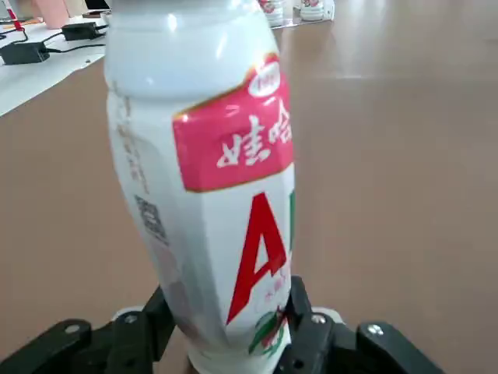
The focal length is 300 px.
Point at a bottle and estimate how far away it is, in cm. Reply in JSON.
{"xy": [201, 134], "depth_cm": 6.4}
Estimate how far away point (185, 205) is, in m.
0.073
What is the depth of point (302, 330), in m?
0.098
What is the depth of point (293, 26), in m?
0.770
